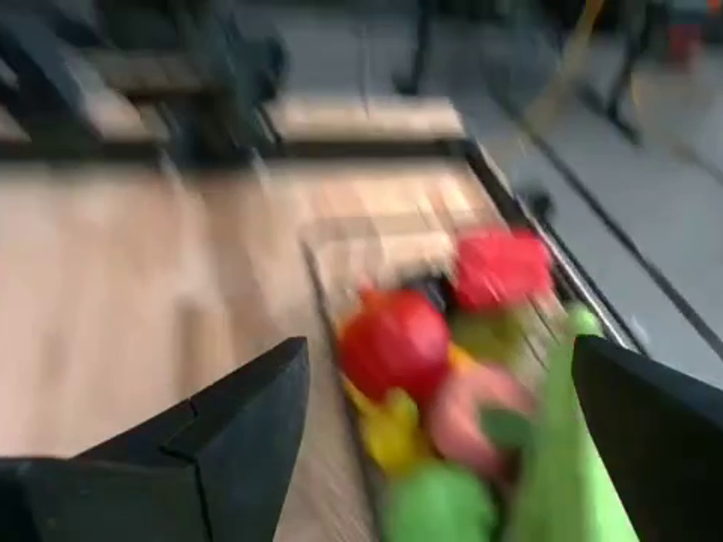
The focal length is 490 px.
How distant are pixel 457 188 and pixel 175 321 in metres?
0.397

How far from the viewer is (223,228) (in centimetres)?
55.0

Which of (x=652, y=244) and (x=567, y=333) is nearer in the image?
(x=567, y=333)

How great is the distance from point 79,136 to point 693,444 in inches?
26.61

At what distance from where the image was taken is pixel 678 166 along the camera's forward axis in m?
2.512

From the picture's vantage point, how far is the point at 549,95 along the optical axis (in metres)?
2.908

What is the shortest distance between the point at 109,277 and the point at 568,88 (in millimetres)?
3239

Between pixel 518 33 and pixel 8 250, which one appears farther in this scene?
pixel 518 33

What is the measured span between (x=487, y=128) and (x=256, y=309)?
230.4cm

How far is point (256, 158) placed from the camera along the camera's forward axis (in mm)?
642

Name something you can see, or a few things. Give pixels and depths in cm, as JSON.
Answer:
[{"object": "husk", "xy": [559, 453], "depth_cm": 23.8}]

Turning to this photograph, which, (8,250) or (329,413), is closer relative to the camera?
(329,413)

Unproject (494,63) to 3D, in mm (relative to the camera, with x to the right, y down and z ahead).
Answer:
(880, -1362, 3131)

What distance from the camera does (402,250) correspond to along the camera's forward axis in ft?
1.838

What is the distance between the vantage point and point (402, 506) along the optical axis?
276 millimetres

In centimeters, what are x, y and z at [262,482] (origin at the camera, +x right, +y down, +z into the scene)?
(-1.6, 3.4, 8.0)

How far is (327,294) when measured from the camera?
499 mm

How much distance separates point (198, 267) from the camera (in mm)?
504
